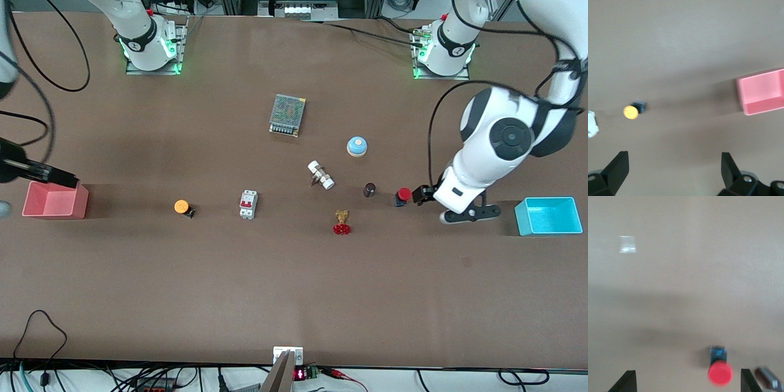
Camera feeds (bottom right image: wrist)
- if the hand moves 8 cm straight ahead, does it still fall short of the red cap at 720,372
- Yes
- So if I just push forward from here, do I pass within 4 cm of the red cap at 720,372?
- No
